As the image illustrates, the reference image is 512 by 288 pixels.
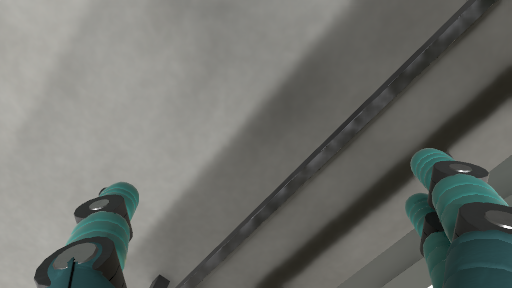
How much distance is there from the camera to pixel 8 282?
1423 mm

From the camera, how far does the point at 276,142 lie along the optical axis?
3.599 ft

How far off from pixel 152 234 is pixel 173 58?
0.862 meters

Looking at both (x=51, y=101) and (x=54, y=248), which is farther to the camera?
(x=54, y=248)

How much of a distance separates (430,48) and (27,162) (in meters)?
1.647

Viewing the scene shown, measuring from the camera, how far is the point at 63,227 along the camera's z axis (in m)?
1.288

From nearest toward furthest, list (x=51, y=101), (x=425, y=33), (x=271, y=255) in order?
(x=425, y=33) < (x=51, y=101) < (x=271, y=255)

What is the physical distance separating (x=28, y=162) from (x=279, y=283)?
1.359 metres

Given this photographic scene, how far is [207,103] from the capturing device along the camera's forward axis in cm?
105.7

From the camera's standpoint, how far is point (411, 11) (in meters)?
0.919

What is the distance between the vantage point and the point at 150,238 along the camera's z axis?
50.61 inches

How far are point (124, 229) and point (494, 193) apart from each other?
127mm

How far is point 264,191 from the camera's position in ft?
3.850

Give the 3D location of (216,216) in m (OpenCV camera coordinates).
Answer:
(-0.191, 0.351, 1.227)

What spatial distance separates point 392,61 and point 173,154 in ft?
3.209

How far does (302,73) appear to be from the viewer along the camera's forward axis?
100.3 cm

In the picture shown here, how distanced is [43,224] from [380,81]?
1.724m

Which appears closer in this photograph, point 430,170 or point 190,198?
point 430,170

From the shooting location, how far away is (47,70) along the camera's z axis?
41.09 inches

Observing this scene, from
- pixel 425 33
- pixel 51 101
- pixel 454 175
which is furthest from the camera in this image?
pixel 51 101

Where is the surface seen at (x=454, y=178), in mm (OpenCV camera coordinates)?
(67, 12, 86)

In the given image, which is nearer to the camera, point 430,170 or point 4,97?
point 430,170

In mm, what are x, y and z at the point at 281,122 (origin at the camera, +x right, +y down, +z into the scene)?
(107, -91, 1068)
